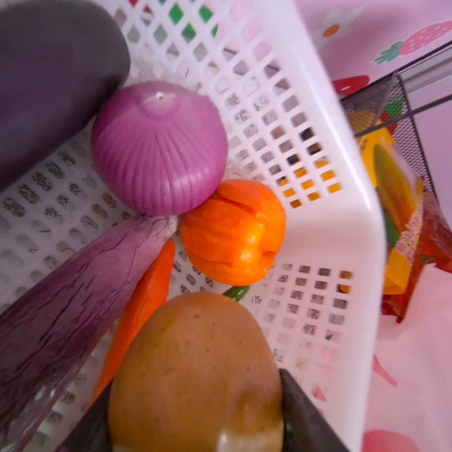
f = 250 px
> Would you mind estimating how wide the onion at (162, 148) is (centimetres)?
My estimate is 6.7 cm.
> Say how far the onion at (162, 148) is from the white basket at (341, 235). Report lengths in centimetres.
My estimate is 13.1 cm.
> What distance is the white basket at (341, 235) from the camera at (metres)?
About 0.171 m.
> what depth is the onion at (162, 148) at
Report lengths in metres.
Close to 0.113 m.
